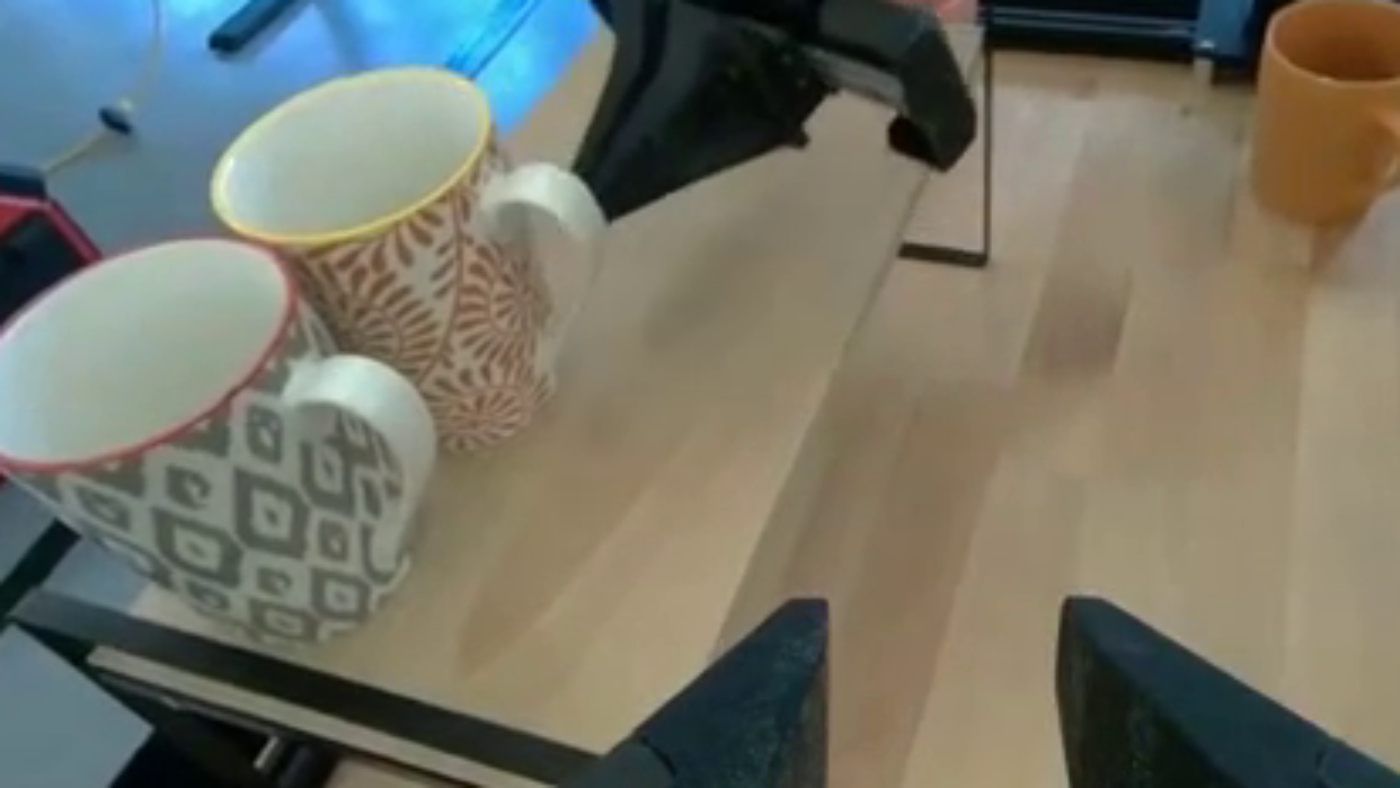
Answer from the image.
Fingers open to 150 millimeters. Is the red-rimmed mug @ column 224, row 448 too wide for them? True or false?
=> false
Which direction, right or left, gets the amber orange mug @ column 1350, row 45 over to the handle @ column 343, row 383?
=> left
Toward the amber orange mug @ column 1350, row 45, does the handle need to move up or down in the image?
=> up
